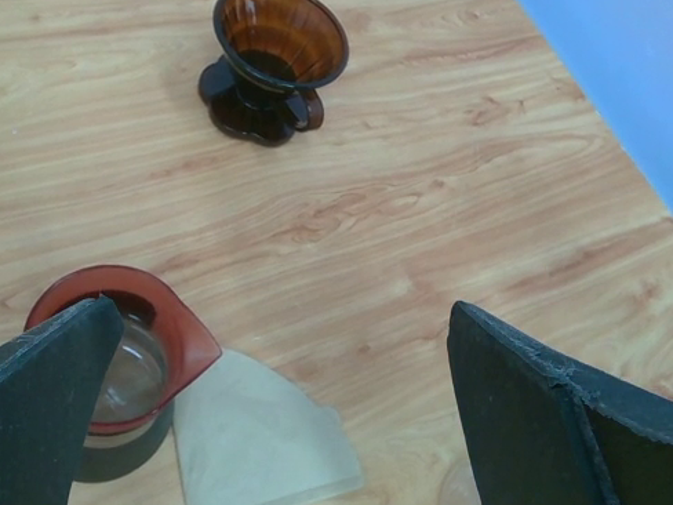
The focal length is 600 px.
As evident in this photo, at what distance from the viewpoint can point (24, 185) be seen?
0.40 meters

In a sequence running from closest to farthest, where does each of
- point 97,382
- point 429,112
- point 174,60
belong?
point 97,382, point 174,60, point 429,112

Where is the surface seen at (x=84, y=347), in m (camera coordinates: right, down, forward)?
(-0.055, 0.021, 0.126)

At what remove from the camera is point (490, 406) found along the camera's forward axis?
123 millimetres

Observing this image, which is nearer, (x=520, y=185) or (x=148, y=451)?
(x=148, y=451)

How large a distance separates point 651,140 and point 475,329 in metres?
0.70

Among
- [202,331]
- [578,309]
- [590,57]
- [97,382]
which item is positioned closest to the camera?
[97,382]

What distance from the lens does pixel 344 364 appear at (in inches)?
17.03

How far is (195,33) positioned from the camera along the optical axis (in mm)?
516

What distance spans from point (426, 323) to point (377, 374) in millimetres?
64

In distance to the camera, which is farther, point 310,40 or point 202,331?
point 310,40

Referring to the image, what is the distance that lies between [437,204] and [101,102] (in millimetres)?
295

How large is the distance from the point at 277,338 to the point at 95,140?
0.660 feet

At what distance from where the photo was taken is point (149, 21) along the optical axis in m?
0.50

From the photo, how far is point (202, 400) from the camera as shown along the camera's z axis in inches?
14.83

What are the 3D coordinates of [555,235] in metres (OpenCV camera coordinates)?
(0.203, -0.016, 0.577)

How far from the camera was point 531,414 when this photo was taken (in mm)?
104

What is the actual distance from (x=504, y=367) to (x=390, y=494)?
1.052ft

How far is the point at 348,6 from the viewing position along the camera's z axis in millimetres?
610

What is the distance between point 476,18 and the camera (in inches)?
27.02

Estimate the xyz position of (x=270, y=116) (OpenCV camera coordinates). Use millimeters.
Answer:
(-54, -110, 481)

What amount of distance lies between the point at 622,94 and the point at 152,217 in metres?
0.59
